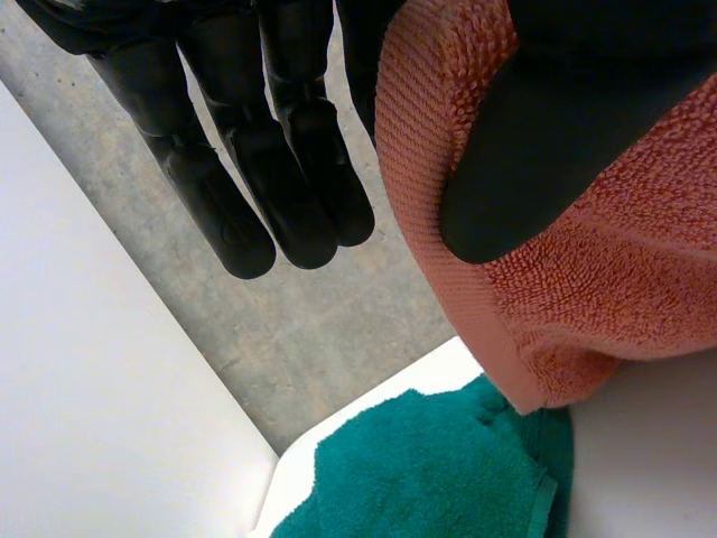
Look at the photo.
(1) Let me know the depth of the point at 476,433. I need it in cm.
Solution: 28
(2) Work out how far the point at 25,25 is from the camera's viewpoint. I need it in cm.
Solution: 54
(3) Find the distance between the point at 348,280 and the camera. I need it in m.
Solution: 0.58
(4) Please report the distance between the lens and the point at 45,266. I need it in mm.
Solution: 421
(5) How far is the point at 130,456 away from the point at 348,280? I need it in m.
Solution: 0.31
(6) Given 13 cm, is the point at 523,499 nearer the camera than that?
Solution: no
